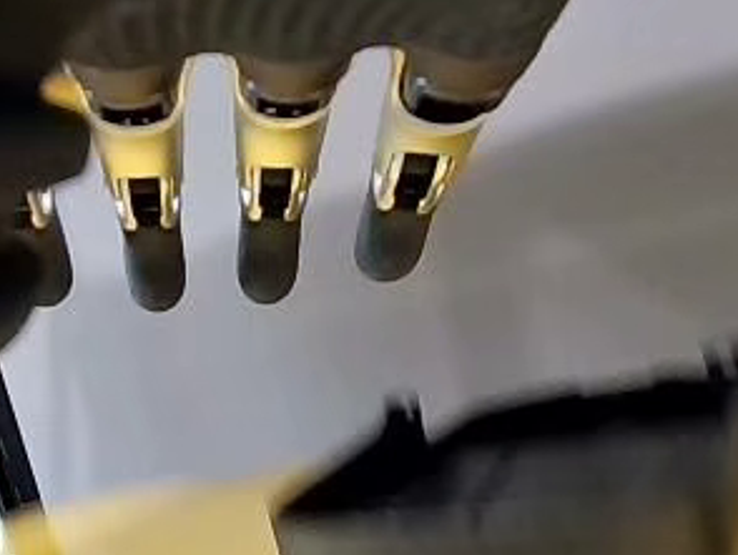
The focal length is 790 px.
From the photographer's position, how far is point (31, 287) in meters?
0.07

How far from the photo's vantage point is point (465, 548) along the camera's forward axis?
18.1cm

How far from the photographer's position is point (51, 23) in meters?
0.06

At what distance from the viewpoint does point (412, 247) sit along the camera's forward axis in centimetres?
18.4

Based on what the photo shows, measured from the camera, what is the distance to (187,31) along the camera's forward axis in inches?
3.29

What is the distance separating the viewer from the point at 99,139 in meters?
0.16

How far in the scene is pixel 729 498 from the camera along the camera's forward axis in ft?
0.61

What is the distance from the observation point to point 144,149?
16.3cm

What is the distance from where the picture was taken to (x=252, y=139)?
169 mm
